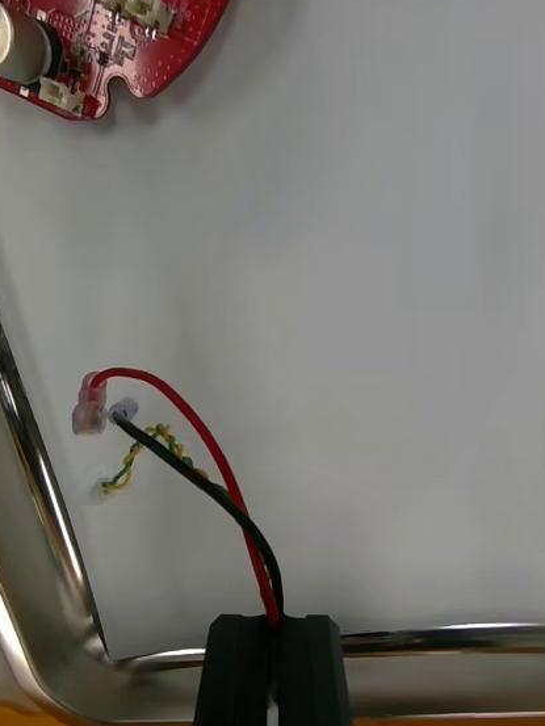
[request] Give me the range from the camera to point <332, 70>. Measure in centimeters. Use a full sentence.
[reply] Point <332, 70> has a depth from the camera of 14.1 cm.
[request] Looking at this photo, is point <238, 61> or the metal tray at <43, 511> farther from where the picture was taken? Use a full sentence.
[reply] Of the pair point <238, 61> and the metal tray at <43, 511>, the one farther out is the metal tray at <43, 511>.
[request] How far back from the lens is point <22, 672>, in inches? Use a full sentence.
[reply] Relative to the camera, point <22, 672> sits at a depth of 7.4 in.
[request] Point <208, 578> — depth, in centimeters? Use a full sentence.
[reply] Measured from the camera, point <208, 578> is 20.2 cm away.
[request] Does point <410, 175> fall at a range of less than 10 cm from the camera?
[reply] No
